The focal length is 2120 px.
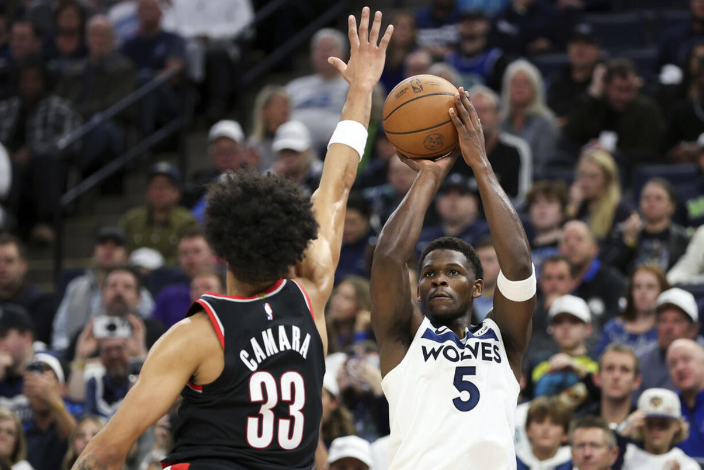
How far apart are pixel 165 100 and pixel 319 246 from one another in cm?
1675

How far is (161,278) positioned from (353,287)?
3.58 metres

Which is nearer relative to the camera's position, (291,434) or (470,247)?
(291,434)

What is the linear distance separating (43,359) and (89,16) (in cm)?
1208

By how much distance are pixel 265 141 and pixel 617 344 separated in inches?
339

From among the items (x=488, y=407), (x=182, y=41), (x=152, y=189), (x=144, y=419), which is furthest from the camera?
(x=182, y=41)

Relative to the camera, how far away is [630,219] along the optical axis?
17.6m

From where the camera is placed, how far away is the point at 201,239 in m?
19.1

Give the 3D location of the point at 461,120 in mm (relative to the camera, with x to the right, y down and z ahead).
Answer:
(462, -484, 8953)

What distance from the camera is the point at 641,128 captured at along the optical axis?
2003 cm

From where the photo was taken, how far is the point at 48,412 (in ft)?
52.7

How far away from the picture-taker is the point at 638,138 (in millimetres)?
20062

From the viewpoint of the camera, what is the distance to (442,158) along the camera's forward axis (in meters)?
9.10

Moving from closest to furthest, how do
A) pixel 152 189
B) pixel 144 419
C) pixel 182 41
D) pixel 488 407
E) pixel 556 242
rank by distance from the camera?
pixel 144 419
pixel 488 407
pixel 556 242
pixel 152 189
pixel 182 41

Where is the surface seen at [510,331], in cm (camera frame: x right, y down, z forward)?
(64, 39, 852)

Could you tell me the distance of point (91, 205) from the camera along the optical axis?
25281mm

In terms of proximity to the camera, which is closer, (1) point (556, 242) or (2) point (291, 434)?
(2) point (291, 434)

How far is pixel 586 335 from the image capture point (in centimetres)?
1567

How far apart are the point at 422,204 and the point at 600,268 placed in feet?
28.3

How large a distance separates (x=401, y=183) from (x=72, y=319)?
3.31m

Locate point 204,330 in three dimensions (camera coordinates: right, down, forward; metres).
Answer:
(-0.49, 0.32, 7.08)

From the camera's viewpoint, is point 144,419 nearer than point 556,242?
Yes

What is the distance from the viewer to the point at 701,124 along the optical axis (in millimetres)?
19562
